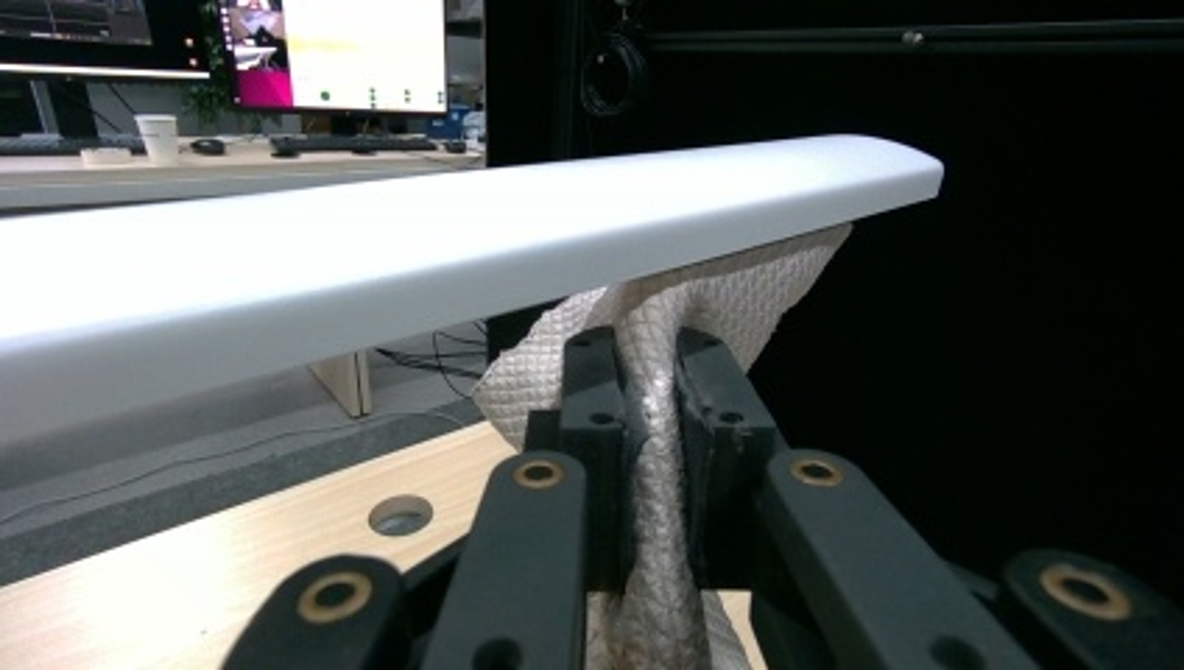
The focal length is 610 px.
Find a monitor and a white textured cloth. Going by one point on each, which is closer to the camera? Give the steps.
Monitor: at (328, 57), depth ≈ 170.7 cm
White textured cloth: at (724, 297), depth ≈ 11.9 cm
Comparison: 11.9 < 170.7
Closer: white textured cloth
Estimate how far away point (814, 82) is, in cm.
104.7
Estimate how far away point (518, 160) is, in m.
1.460
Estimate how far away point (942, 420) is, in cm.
100.3
